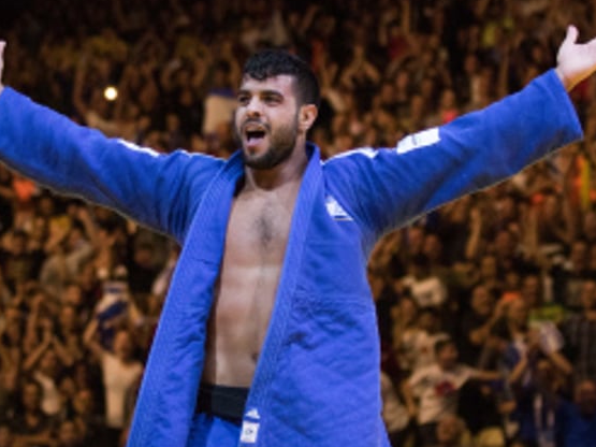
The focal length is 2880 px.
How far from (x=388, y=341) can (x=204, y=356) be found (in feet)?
39.9

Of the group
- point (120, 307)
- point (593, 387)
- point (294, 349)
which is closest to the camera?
point (294, 349)

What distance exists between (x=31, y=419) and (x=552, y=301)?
373 centimetres

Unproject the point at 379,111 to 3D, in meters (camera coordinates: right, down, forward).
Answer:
(0.65, -0.90, 23.02)

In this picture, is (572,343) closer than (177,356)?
No

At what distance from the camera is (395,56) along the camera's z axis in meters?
24.8

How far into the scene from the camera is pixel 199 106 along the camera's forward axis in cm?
2500

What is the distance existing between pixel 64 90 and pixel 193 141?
3.54m

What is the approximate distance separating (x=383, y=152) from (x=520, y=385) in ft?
35.4

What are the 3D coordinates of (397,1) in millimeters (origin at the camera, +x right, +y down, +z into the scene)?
(904, -2007, 26041)

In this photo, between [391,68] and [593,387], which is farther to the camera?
[391,68]

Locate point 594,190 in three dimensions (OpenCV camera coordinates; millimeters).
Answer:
(2140, -236, 20772)

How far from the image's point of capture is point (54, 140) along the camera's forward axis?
776cm

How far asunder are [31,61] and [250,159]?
68.9ft

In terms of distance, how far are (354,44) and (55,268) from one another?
424cm

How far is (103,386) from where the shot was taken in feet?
66.4

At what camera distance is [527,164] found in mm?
7635

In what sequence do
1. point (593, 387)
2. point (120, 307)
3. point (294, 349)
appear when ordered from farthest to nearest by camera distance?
point (120, 307)
point (593, 387)
point (294, 349)

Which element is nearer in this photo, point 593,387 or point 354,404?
point 354,404

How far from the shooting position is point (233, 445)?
7.31 metres

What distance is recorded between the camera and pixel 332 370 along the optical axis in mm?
7190

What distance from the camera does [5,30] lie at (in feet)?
100

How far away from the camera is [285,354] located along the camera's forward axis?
7.17 m
